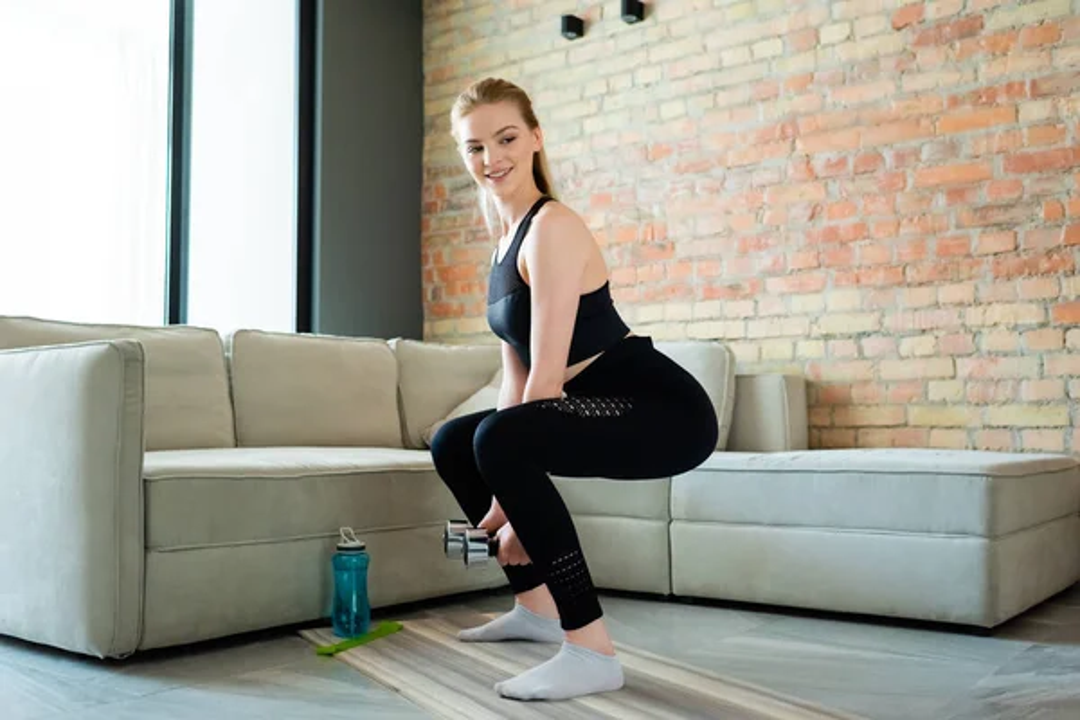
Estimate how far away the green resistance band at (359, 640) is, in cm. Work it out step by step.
Endpoints: (317, 653), (400, 622)
Physical size ≈ 20.0 cm
Size in the image = √((400 − 317)² + (653 − 622)²) = 89 px
Focal length ≈ 1090 px
Depth = focal length × physical size / size in the image = 1090 × 20.0 / 89 = 244.9 cm
